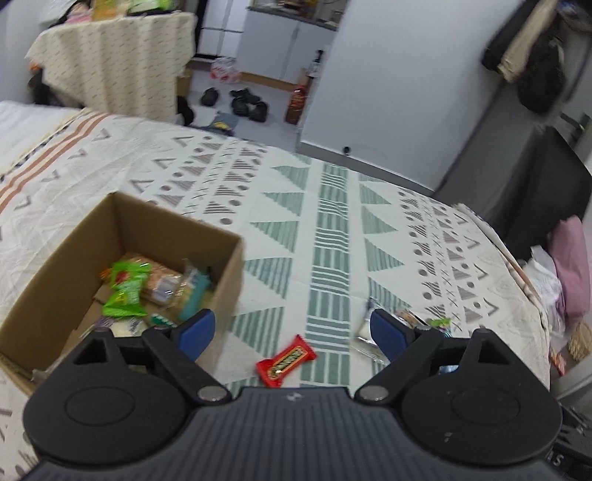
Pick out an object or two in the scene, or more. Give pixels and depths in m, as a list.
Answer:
- bed (333, 207): 0.479 m

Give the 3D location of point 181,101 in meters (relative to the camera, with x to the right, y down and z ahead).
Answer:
(-0.647, -0.842, 1.339)

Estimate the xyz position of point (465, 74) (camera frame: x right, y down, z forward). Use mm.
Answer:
(919, -921, 1041)

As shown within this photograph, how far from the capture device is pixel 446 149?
4.562 ft

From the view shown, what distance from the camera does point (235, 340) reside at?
10.68 inches

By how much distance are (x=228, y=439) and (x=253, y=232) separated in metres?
0.352

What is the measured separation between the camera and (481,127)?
1197mm

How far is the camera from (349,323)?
12.79 inches

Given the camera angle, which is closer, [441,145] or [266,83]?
[441,145]

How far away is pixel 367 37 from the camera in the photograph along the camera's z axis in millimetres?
1039

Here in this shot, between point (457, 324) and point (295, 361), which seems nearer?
point (295, 361)

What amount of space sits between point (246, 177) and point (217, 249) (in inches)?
10.34

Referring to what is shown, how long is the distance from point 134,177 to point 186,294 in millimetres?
292

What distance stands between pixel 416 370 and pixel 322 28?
104.55 inches

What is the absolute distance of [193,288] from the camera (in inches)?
9.48

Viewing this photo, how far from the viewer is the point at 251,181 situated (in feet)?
1.545

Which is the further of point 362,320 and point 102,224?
point 362,320

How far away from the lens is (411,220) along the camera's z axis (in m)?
0.517
